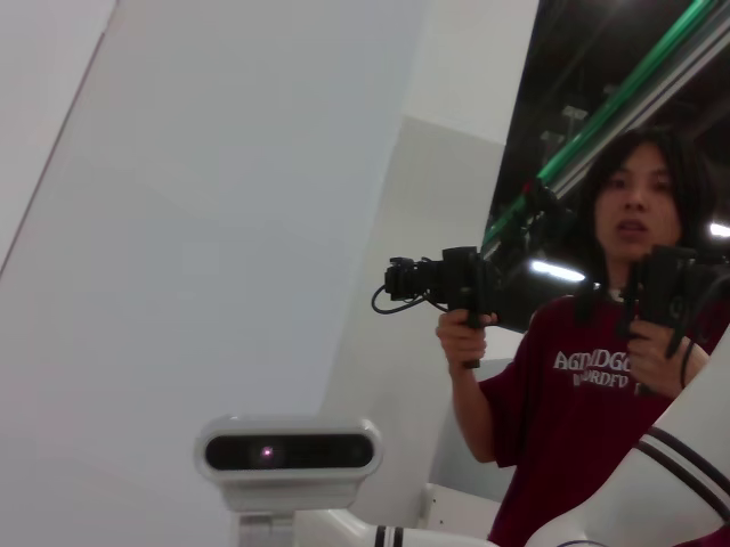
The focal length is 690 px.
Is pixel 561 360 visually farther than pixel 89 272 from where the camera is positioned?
Yes

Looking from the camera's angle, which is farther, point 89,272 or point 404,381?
point 404,381

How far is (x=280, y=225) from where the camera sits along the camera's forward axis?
0.88 metres

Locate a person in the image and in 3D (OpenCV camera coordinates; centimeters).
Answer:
(593, 376), at (37.0, 15.6, 109.7)

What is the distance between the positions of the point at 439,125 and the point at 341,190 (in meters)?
1.31

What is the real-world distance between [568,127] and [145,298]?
5286 millimetres

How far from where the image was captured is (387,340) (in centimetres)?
194.6

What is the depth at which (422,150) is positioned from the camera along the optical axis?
2.11 m

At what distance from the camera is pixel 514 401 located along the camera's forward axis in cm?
120.2

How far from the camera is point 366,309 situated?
1963 millimetres

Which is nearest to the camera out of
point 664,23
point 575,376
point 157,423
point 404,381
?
point 157,423

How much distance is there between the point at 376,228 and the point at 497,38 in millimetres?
767

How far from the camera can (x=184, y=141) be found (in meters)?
0.88

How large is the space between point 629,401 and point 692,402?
622 millimetres

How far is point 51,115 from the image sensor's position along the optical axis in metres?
0.82

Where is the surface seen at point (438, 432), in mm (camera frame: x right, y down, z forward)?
(222, 428, 1912)

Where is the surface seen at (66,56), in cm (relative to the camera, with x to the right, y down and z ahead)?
(-34.0, -25.9, 82.2)

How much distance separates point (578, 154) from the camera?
4824mm
